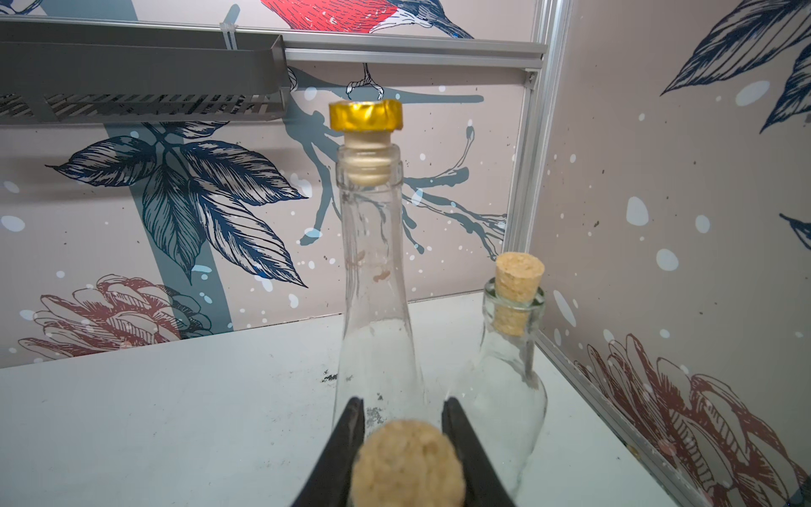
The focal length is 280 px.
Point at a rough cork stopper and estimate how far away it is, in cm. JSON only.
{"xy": [406, 470], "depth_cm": 6.4}
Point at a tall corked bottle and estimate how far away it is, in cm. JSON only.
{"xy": [378, 370], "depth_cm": 14.8}
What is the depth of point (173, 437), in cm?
34.4
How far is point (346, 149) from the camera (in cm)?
11.4
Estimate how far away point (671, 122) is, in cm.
29.9
